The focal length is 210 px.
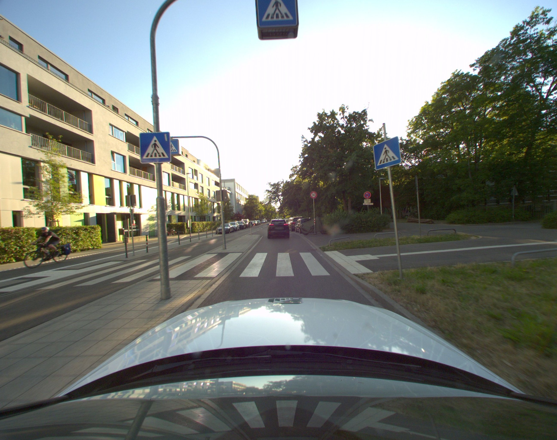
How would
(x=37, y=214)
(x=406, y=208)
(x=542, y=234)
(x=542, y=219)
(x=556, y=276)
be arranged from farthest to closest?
(x=406, y=208)
(x=37, y=214)
(x=542, y=219)
(x=542, y=234)
(x=556, y=276)

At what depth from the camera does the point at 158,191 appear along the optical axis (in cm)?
3117

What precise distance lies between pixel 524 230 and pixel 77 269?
21.5 metres

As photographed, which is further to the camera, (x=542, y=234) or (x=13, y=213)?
(x=13, y=213)

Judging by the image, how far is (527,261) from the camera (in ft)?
16.4

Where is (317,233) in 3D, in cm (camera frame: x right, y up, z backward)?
(315, -134, -1863)

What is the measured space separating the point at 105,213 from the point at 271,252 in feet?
68.4

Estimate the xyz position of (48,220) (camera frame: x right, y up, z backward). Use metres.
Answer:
(-18.25, -0.13, -16.26)

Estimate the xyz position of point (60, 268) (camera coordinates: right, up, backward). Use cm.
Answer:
(-918, -202, -863)

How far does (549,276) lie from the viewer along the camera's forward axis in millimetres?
4048

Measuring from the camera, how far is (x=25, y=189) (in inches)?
573

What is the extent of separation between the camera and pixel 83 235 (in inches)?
561

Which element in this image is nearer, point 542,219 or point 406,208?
point 542,219

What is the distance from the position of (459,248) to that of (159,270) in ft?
35.4

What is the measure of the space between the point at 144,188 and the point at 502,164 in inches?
1516

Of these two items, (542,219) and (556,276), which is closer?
(556,276)

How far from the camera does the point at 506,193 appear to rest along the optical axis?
18.3 metres

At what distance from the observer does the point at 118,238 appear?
22.6m

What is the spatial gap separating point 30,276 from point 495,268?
45.4ft

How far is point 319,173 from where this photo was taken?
57.2 ft

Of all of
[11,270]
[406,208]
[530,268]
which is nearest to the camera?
[530,268]

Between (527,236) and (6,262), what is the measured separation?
82.1ft

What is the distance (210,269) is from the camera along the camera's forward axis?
651 centimetres
